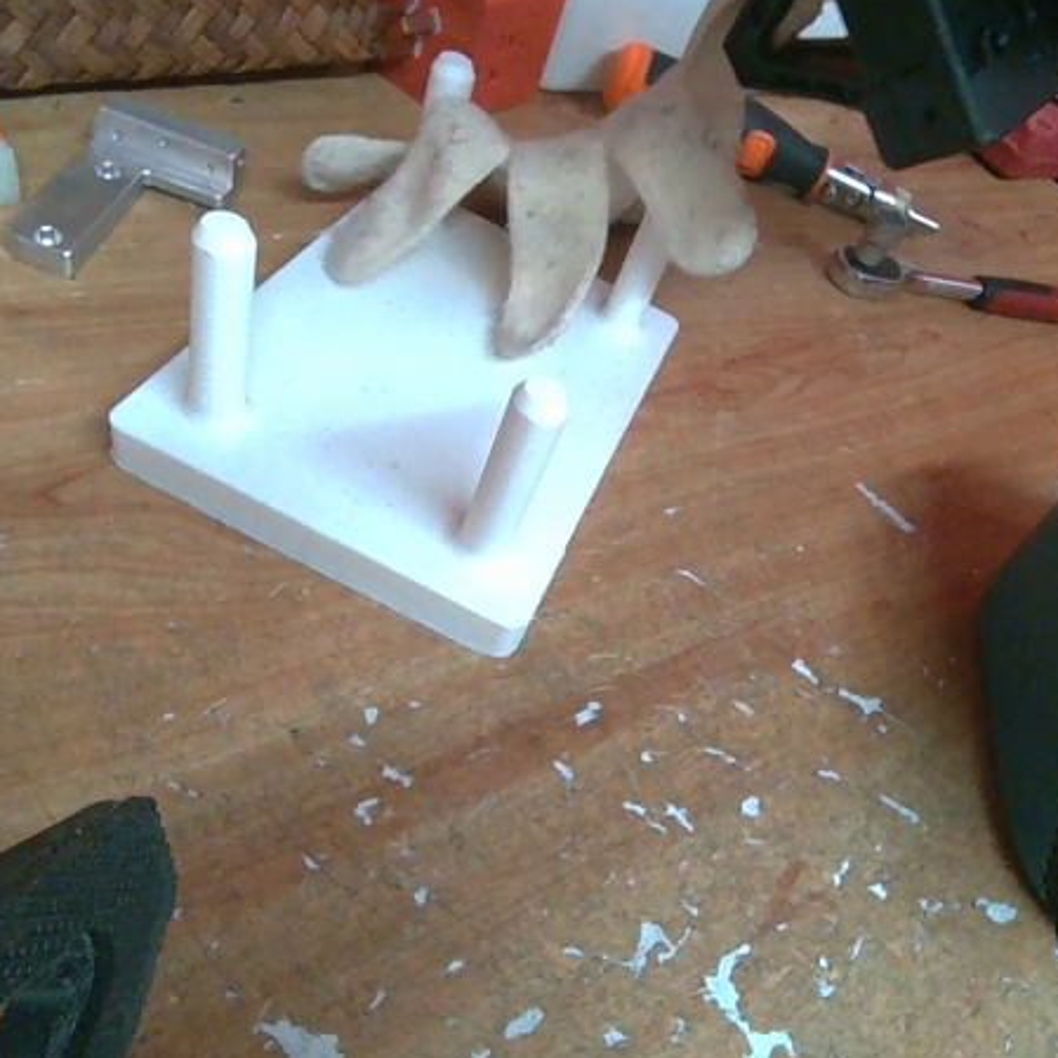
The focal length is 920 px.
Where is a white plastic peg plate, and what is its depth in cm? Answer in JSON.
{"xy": [345, 460], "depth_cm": 24.9}
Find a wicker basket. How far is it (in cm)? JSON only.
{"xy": [15, 12], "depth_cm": 29.1}
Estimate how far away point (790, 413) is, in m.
0.36
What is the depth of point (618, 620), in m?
0.27
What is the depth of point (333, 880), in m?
0.20
